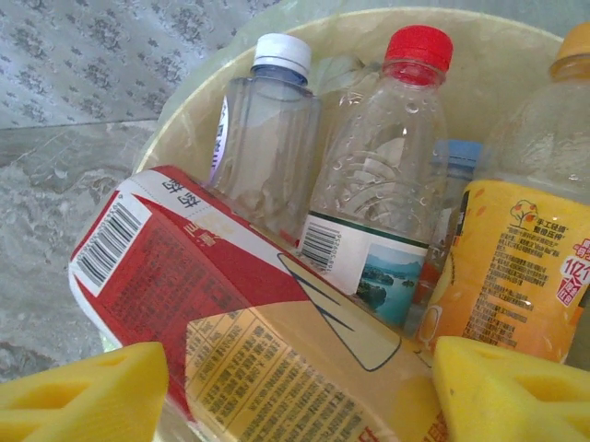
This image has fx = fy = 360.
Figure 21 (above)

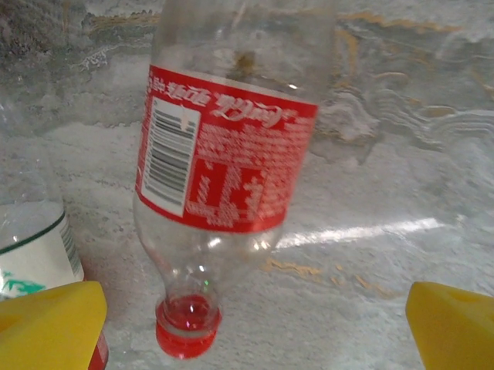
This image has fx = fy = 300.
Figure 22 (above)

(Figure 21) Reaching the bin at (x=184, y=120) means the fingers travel 6.3 cm left, 3.7 cm up and 13.8 cm forward.
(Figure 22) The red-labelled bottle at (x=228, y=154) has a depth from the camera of 8.9 cm.
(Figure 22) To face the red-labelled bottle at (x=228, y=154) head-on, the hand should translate 0.8 cm left and 4.1 cm up.
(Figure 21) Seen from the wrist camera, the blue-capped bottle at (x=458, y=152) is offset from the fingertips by 9.0 cm right.
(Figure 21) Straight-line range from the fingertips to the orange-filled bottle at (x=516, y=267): 9.6 cm.
